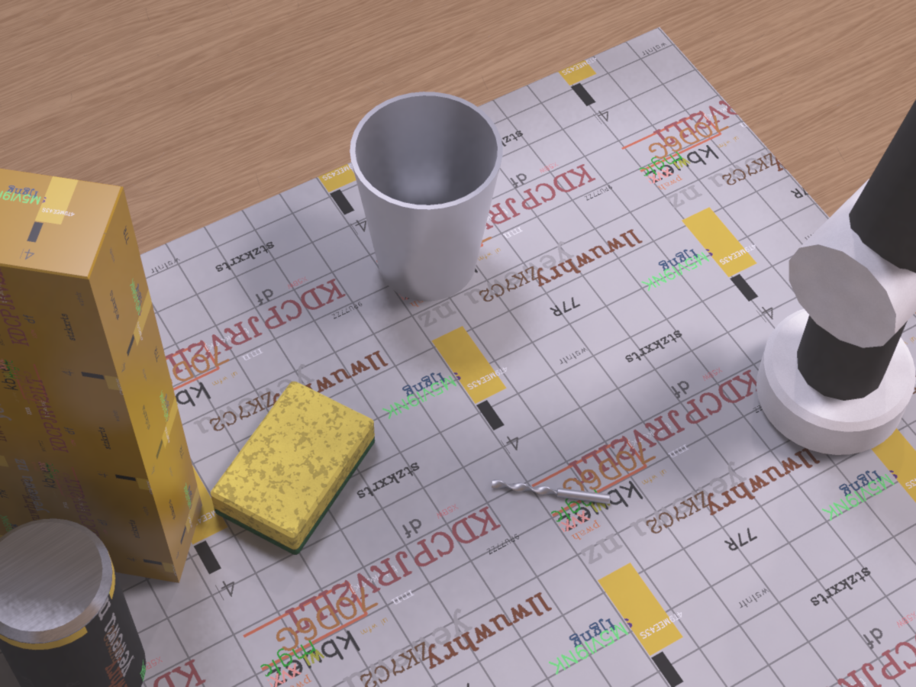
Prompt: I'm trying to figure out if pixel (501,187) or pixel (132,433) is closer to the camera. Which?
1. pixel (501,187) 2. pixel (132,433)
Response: 2. pixel (132,433)

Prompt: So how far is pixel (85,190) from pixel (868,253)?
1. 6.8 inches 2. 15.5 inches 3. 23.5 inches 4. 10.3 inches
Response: 2. 15.5 inches

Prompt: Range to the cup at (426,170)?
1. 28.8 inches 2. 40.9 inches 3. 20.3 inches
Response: 2. 40.9 inches

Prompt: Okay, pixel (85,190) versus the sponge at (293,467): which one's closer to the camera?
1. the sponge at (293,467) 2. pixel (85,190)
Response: 2. pixel (85,190)

